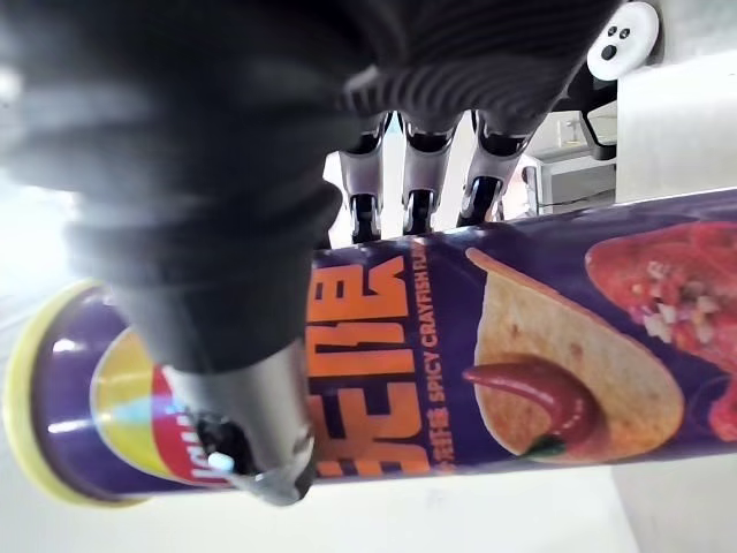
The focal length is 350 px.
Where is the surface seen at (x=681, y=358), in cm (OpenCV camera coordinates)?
(7.8, 1.7, 8.4)

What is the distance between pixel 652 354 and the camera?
0.085 m

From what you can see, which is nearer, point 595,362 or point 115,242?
point 115,242

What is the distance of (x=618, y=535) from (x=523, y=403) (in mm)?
693

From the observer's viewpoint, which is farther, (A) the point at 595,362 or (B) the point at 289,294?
(A) the point at 595,362

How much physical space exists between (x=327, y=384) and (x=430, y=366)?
2.6cm

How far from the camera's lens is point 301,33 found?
4.2 centimetres

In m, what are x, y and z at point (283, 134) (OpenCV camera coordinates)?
(-0.010, -0.021, 0.048)

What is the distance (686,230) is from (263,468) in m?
0.115

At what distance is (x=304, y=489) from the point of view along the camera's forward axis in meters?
0.086

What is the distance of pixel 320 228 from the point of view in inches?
2.40

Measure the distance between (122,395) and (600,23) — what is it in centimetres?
13.4

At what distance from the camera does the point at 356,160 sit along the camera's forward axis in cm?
12.9

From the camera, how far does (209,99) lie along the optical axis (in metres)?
0.042

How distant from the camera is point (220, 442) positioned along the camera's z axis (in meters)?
0.068

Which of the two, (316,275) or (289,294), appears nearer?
(289,294)

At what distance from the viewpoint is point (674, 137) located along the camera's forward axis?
11.88 inches

